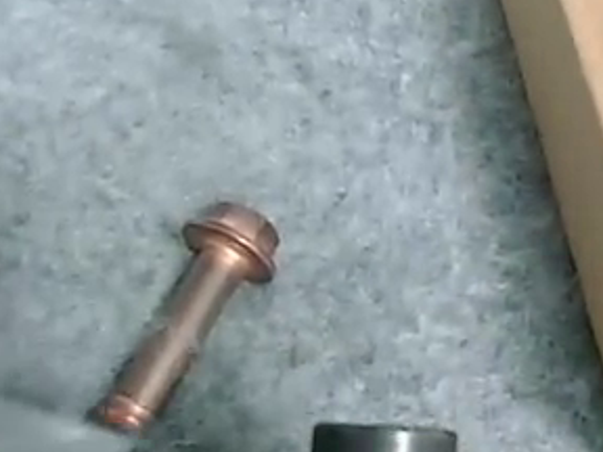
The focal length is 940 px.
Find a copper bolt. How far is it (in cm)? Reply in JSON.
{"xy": [231, 241], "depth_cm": 18.7}
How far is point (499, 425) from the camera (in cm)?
18.5
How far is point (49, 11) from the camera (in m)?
0.227
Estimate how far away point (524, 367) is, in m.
0.192
